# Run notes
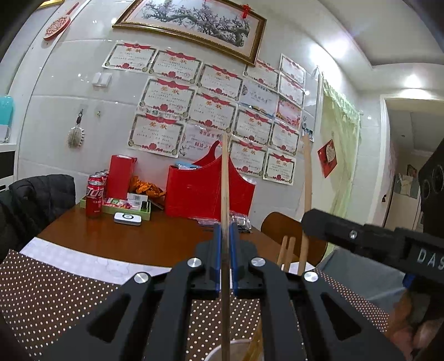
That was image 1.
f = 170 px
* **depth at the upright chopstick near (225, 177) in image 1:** 0.16 m.
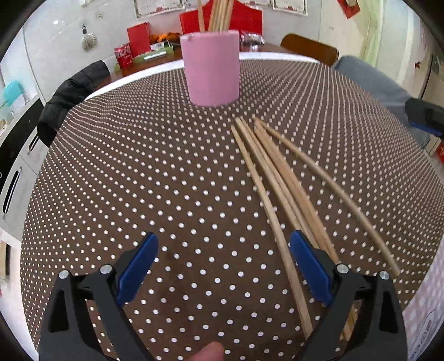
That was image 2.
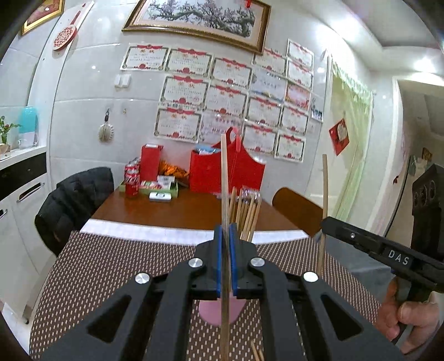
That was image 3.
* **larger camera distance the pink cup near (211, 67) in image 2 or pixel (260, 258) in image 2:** The pink cup near (211, 67) in image 2.
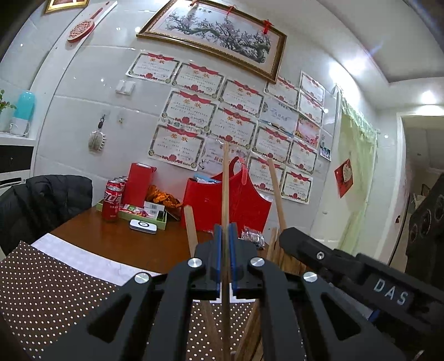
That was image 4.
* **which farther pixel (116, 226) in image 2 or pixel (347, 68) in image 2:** Pixel (347, 68) in image 2.
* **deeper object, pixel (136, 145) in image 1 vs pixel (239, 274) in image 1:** Pixel (136, 145) in image 1.
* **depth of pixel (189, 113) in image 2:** 0.22 m.
